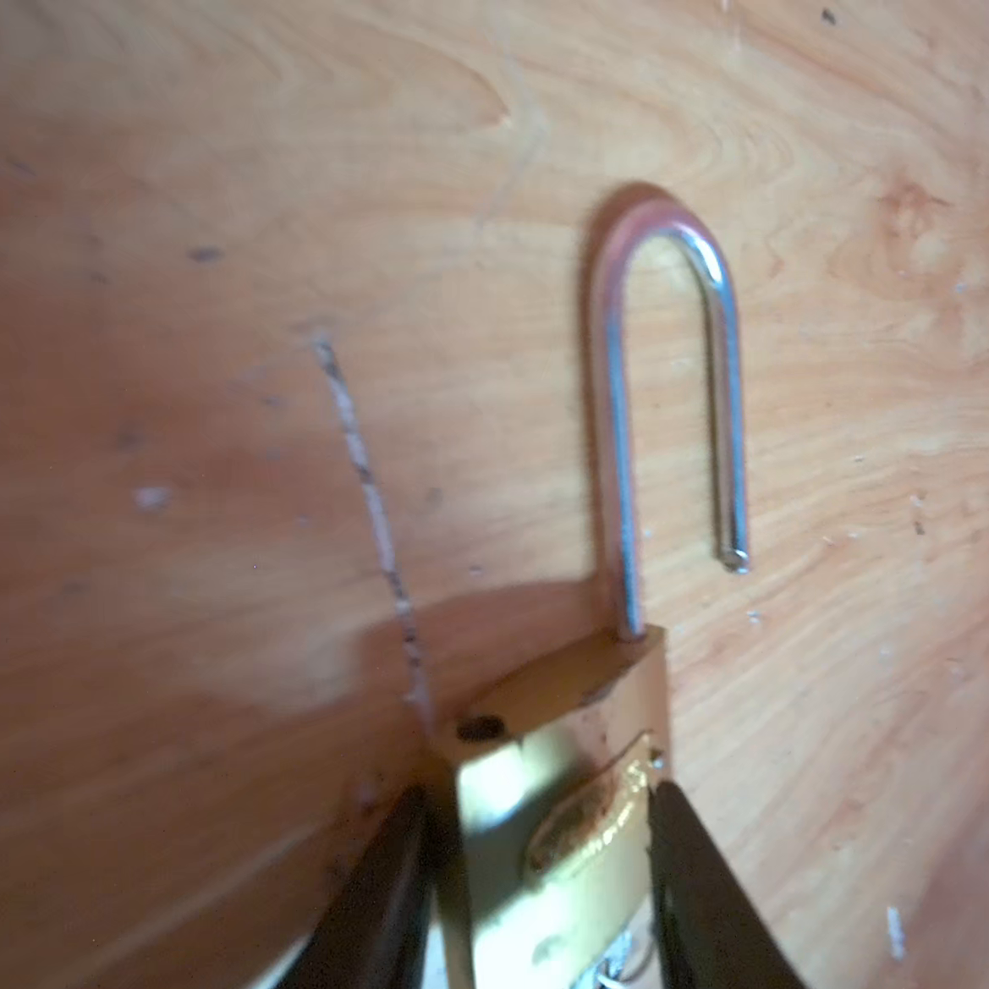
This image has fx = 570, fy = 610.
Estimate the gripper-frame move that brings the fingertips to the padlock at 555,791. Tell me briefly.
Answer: Roughly 0.4 cm right, 0.5 cm up and 0.1 cm forward.
